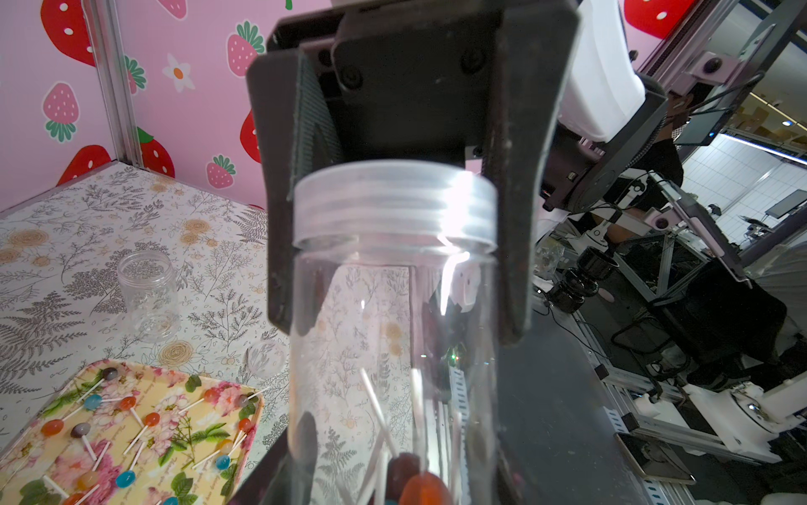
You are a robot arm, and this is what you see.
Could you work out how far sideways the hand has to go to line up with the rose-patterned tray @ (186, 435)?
0.248 metres to the left, roughly.

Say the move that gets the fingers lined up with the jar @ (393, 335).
Shift 0.000 metres to the left and 0.047 metres up.

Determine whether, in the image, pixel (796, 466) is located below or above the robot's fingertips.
Pixel (796, 466) appears below the robot's fingertips in the image.

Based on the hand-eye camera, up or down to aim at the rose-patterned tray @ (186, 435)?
Looks like down.

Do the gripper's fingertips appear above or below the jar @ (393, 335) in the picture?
In the picture, the gripper's fingertips are below the jar @ (393, 335).

